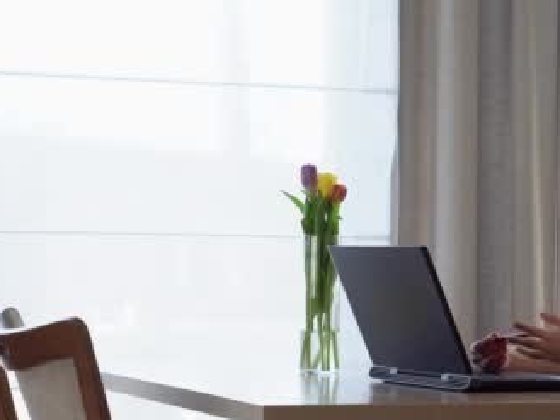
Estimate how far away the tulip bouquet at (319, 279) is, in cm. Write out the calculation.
Edges: (314, 164), (314, 370)
Actual span ≈ 36.0 cm
Span in pixels = 370 - 164 = 206 px
Focal length ≈ 1570 px
Depth = focal length · actual span / span in pixels = 1570 · 36.0 / 206 = 274.4 cm
